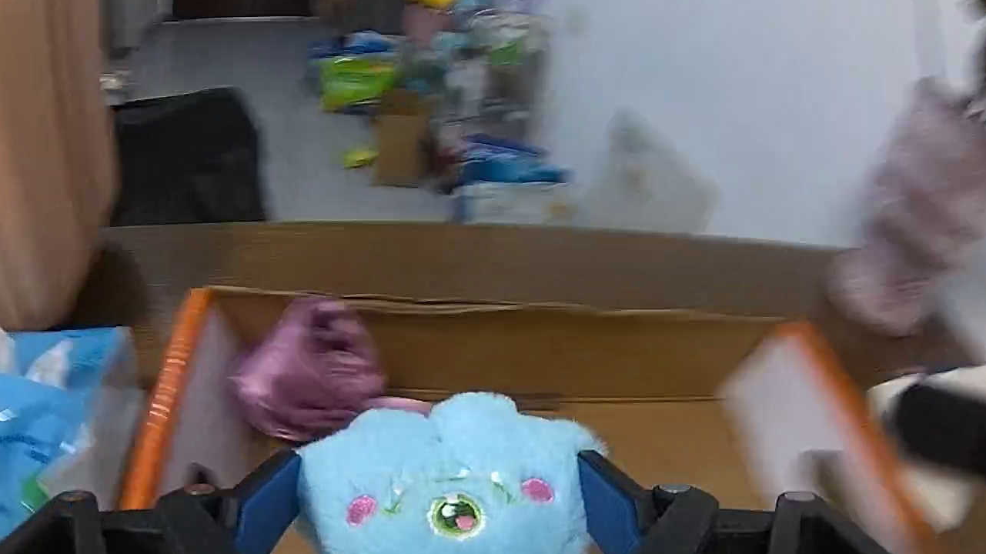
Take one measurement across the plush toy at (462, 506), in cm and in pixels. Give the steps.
Physical size ≈ 6.7 cm
Edge pixels: (302, 506), (583, 506)
Size in the image = 583 - 302 = 281 px
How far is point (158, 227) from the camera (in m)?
0.396
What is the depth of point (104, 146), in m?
0.317
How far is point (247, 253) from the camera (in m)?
0.386
